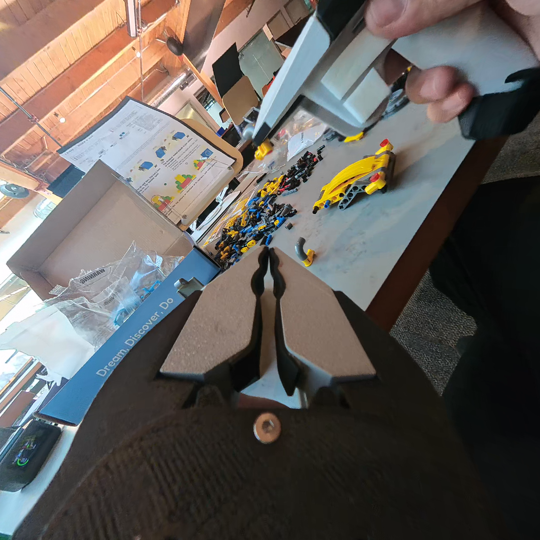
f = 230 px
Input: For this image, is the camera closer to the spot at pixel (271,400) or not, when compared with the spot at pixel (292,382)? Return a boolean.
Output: false
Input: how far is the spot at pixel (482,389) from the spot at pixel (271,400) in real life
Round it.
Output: From the spot at pixel (271,400) to the spot at pixel (482,389) it is 0.18 m.
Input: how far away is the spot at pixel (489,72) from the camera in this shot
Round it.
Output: The image puts the spot at pixel (489,72) at a depth of 0.13 m.
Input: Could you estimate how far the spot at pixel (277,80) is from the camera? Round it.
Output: From the viewpoint of this photo, the spot at pixel (277,80) is 0.13 m away.
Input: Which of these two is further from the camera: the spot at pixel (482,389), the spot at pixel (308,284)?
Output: Ranking the spot at pixel (482,389) and the spot at pixel (308,284) by depth, the farther comes out as the spot at pixel (482,389).
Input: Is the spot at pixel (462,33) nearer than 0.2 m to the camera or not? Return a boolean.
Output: true
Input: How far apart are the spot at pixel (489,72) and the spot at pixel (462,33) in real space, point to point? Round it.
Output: The spot at pixel (462,33) lies at a distance from the spot at pixel (489,72) of about 0.03 m.
